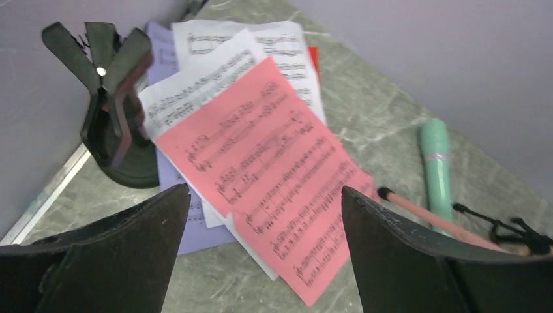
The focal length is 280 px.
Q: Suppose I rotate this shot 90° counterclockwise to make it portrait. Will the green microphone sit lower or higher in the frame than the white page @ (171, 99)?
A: higher
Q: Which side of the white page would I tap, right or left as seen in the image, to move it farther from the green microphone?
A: right
